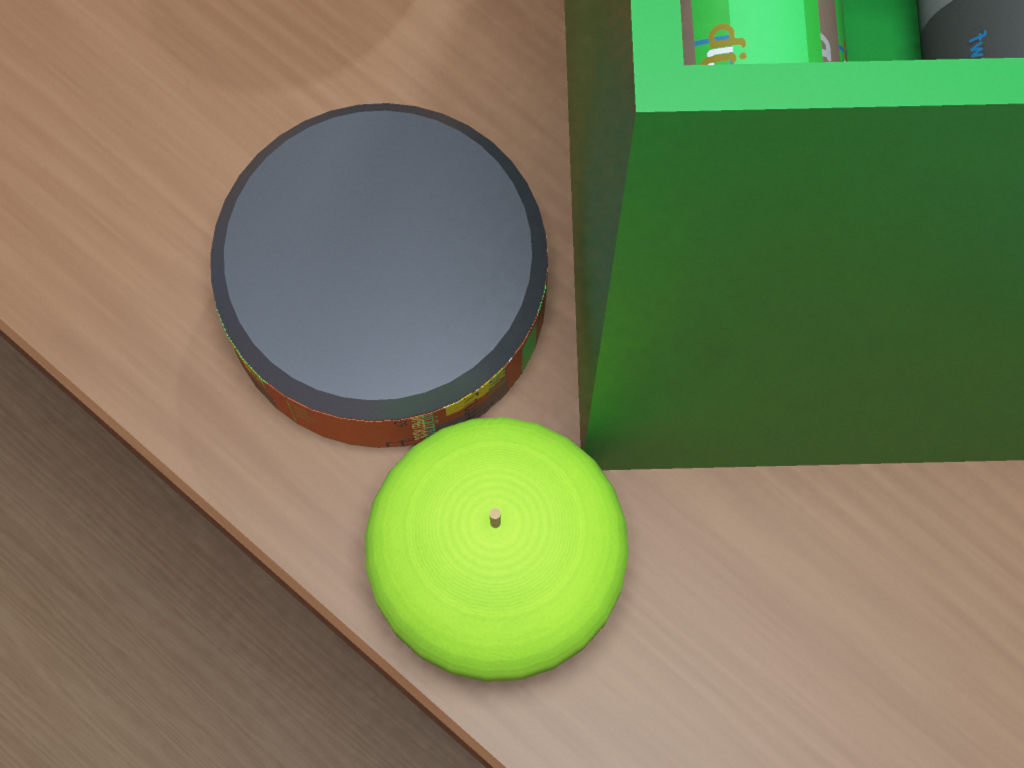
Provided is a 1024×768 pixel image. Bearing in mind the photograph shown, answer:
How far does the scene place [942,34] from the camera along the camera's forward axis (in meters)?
0.46

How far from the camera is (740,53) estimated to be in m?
0.44

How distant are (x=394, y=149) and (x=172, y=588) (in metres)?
0.66

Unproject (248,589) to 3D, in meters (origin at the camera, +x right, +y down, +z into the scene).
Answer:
(-0.155, 0.121, 1.075)

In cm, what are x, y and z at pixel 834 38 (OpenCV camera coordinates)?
(8.0, -8.5, 45.1)

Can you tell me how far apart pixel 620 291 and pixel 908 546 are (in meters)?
0.16

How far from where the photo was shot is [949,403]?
42.2cm

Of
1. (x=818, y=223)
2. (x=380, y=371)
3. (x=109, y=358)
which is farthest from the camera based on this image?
(x=109, y=358)

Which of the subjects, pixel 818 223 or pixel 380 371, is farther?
pixel 380 371

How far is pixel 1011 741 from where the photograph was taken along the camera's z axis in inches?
17.98

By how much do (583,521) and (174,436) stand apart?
0.12 meters

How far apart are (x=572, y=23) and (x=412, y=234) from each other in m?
0.07

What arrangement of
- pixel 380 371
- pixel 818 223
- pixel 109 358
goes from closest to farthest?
pixel 818 223, pixel 380 371, pixel 109 358

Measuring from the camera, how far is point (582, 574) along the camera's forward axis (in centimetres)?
41.7

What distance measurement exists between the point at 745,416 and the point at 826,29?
3.92 inches

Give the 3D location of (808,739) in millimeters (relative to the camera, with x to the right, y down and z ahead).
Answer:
(74, 89, 457)

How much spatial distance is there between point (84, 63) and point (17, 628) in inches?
24.78

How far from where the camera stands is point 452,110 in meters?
0.51

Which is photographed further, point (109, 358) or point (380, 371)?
point (109, 358)

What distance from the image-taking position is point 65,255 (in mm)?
493

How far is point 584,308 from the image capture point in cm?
43.8

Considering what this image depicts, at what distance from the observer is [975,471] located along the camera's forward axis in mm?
476
